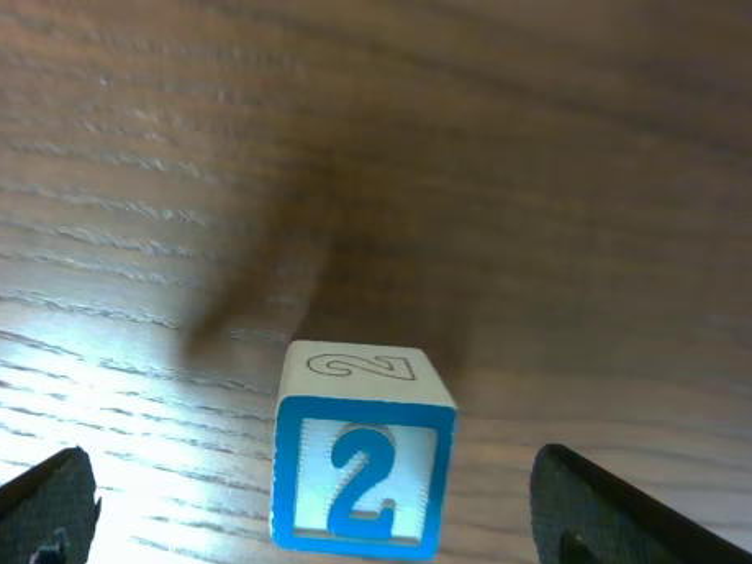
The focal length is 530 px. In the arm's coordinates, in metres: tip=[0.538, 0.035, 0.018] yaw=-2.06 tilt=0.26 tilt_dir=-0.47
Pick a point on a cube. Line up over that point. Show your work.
Cube: at (366, 407)
Where the gripper would land: (303, 488)
Gap right in the picture ≈ 0.010 m
Gap up in the picture ≈ 0.017 m
Picture right, in the arm's axes = (cos(yaw), sin(yaw)) = (cos(-2.06), sin(-2.06)) = (-0.470, -0.883)
Picture up, in the arm's axes = (-sin(yaw), cos(yaw)) = (0.883, -0.470)
Move = gap right × picture right + gap up × picture up = 0.010 × (-0.470, -0.883) + 0.017 × (0.883, -0.470) = (0.010, -0.017) m
Target = tip + move = (0.538, 0.035) + (0.010, -0.017) = (0.548, 0.018) m
Length of the move = √(0.010² + (-0.017)²) = 0.01972 m
Lined up already (within 0.02 m)? 0.01972 < 0.02, so yes
